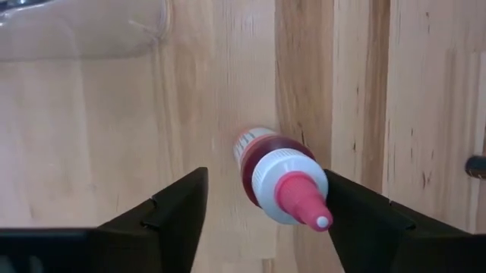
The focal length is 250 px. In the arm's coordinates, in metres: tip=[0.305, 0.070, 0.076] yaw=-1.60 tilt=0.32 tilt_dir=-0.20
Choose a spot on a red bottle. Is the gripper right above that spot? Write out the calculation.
Red bottle: pixel (267, 167)
Spot straight below the gripper: (267, 181)
Offset right in the picture ≈ -0.002 m
Offset up in the picture ≈ 0.009 m
Picture right, in the arm's axes = (cos(yaw), sin(yaw)) = (cos(-1.60), sin(-1.60)) = (-0.029, -1.000)
Picture up, in the arm's axes = (-sin(yaw), cos(yaw)) = (1.000, -0.029)
Move = offset right × picture right + offset up × picture up = -0.002 × (-0.029, -1.000) + 0.009 × (1.000, -0.029) = (0.009, 0.002) m
Target = tip + move = (0.305, 0.070) + (0.009, 0.002) = (0.314, 0.072) m
Distance to move = √(0.009² + 0.002²) = 0.009 m
Lined up (within 0.02 m)? 0.009 < 0.02, so yes
